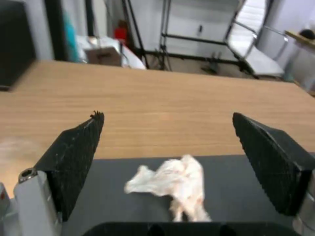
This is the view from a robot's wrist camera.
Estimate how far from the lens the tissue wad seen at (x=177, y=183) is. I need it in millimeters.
194mm
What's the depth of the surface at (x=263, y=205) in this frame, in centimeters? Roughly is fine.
22cm
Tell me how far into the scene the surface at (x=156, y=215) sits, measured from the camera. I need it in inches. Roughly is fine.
7in
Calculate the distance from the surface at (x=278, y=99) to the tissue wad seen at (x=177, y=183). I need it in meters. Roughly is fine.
0.42m
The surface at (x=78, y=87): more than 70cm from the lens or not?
nope
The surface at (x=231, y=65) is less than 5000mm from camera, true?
yep
